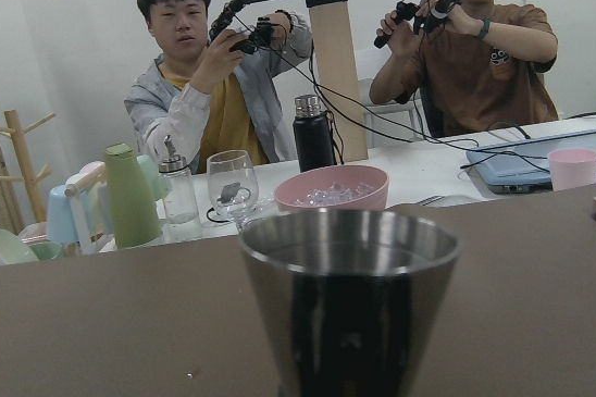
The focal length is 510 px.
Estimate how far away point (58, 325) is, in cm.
54.4
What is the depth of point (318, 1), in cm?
120.3
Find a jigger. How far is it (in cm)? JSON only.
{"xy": [338, 342], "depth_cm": 21.7}
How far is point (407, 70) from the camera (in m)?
1.706
